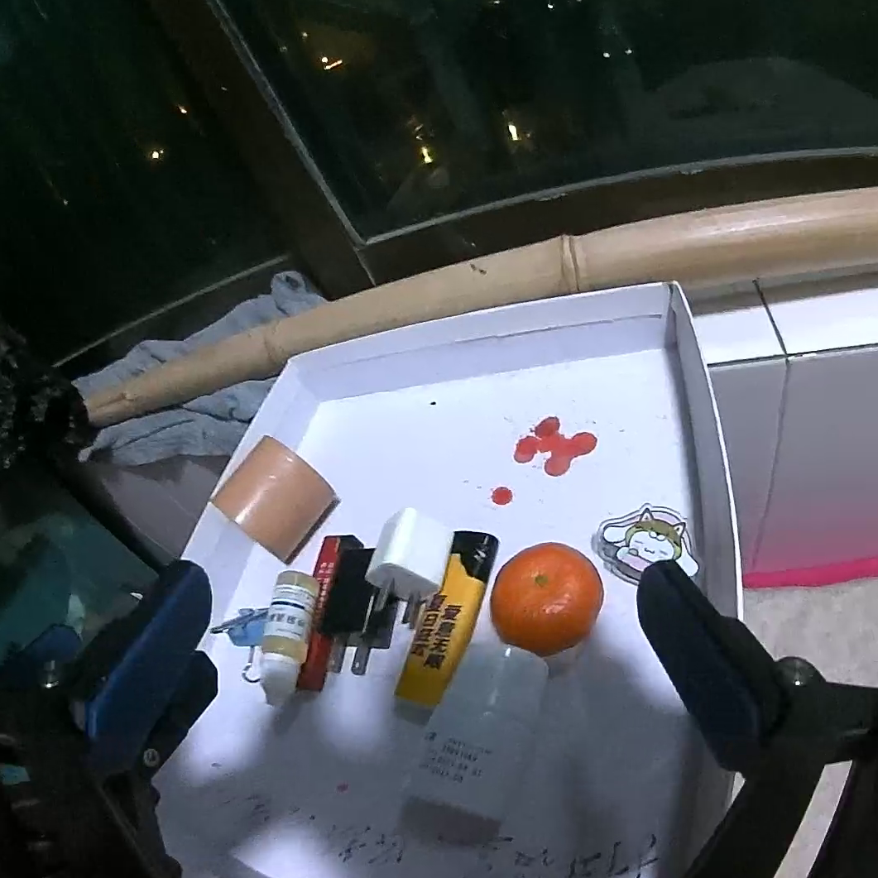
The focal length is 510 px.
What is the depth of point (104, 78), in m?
0.329
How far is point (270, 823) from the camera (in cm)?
16.1
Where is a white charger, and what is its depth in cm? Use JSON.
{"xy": [405, 558], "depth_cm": 19.4}
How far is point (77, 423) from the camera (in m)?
0.499
